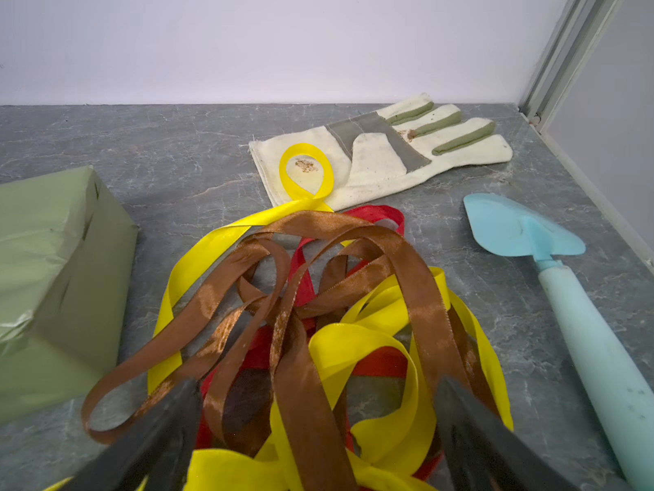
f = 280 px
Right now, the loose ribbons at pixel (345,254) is 11.5 centimetres from the gripper tips.
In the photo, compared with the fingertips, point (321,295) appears higher.
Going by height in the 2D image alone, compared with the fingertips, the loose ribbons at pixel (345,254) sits higher.
